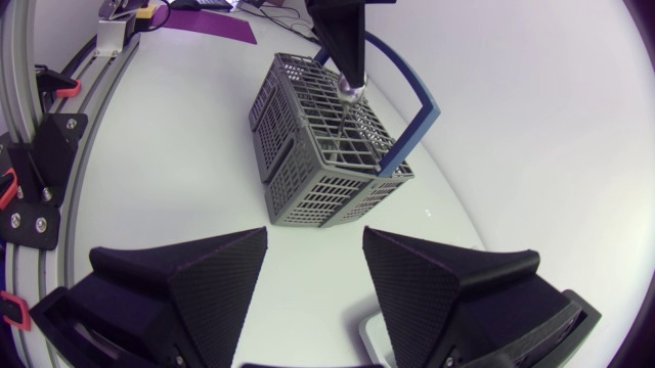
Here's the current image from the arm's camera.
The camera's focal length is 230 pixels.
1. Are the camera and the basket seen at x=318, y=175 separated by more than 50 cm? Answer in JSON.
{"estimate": false}
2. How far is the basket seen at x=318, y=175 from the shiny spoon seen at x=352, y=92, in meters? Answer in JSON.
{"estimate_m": 0.080}
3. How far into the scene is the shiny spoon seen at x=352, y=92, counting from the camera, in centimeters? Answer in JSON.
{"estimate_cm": 19.8}
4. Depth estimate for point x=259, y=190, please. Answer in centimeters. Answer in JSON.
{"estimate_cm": 29.3}
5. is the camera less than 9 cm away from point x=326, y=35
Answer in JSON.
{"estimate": false}
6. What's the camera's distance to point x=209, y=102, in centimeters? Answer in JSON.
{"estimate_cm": 34.5}
